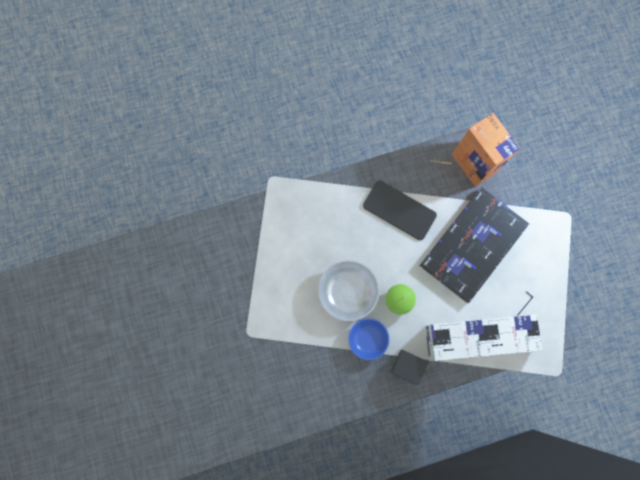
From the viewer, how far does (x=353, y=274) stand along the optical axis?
143.7 cm

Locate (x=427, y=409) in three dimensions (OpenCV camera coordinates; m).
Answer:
(0.321, 0.506, 1.987)

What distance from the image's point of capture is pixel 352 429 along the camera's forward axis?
1.98 metres

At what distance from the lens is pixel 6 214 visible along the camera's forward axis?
2.08 metres

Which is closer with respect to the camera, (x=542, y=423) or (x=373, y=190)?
(x=373, y=190)

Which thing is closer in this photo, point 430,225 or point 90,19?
point 430,225

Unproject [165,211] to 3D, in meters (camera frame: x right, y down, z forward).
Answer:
(-0.484, -0.089, 2.089)

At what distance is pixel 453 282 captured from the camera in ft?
4.66

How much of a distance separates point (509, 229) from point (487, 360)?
0.28 meters

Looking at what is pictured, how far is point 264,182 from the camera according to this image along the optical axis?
210.8 cm

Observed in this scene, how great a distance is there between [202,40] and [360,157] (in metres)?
0.65

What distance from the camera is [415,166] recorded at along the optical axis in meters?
1.49

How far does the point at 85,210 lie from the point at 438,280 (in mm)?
1198

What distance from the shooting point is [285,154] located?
83.65 inches

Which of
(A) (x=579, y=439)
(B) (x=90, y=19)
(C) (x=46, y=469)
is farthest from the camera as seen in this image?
(B) (x=90, y=19)

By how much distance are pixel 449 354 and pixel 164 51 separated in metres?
1.42

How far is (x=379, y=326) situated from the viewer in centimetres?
141.1
